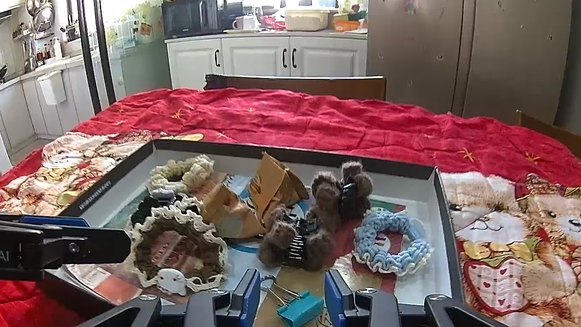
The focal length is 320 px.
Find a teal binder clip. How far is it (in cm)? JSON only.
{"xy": [303, 307], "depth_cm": 18.9}
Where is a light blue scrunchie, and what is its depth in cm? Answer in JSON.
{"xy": [408, 261], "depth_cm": 21.3}
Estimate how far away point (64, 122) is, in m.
2.395
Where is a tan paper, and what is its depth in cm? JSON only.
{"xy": [274, 185], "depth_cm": 26.4}
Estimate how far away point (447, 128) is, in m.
0.452
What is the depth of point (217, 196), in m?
0.227
